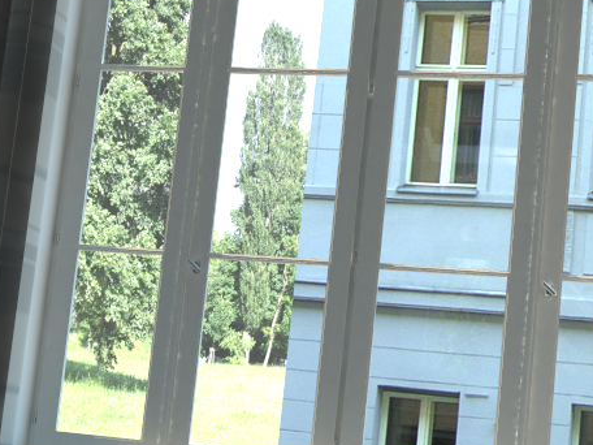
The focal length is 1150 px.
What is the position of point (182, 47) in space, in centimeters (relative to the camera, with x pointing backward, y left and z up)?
(-379, 37, 56)

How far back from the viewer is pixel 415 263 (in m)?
3.49

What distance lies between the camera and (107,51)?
3839 millimetres

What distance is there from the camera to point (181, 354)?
355 centimetres

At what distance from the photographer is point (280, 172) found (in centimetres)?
364

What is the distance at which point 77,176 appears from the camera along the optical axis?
375 cm

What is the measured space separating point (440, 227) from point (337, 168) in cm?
37

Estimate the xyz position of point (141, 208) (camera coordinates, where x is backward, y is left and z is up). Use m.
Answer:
(-3.69, 0.50, 0.04)

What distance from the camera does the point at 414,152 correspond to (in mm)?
3572

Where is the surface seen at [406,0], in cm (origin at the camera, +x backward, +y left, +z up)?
(-369, -34, 68)

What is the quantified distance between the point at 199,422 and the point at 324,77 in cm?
114

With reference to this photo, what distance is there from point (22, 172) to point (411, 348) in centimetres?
134

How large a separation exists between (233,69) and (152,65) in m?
0.27

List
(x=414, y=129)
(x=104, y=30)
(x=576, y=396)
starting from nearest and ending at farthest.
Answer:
1. (x=576, y=396)
2. (x=414, y=129)
3. (x=104, y=30)

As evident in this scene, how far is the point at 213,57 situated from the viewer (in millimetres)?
3757

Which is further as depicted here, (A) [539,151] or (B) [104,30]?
(B) [104,30]

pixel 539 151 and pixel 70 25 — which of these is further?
pixel 70 25

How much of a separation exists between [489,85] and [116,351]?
141 cm

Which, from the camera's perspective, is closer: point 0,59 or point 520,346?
point 520,346

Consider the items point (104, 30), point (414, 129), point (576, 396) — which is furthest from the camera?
point (104, 30)

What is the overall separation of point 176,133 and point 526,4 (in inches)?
45.1

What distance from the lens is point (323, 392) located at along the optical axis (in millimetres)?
3448

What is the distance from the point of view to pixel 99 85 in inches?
150
